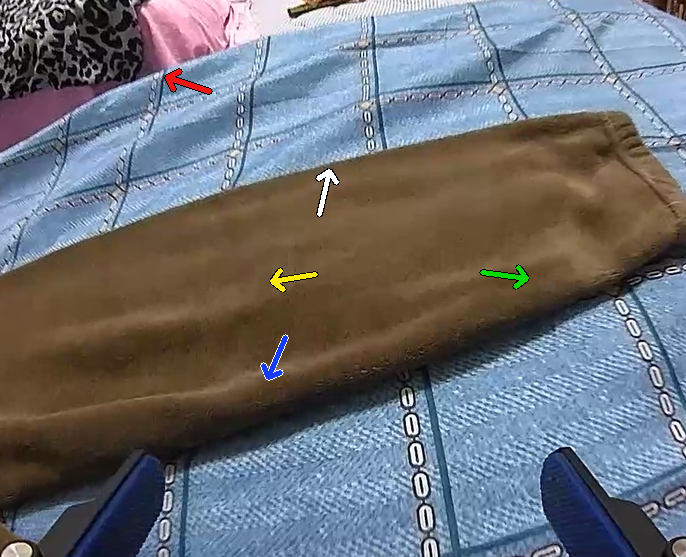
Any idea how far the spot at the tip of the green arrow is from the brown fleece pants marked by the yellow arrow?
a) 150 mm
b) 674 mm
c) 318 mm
a

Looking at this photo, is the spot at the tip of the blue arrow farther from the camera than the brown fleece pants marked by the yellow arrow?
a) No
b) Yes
a

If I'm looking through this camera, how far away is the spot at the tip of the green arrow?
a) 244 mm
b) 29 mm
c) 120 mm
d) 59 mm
a

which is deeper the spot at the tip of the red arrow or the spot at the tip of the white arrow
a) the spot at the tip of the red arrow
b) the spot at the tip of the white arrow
a

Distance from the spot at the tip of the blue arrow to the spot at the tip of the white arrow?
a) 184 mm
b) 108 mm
a

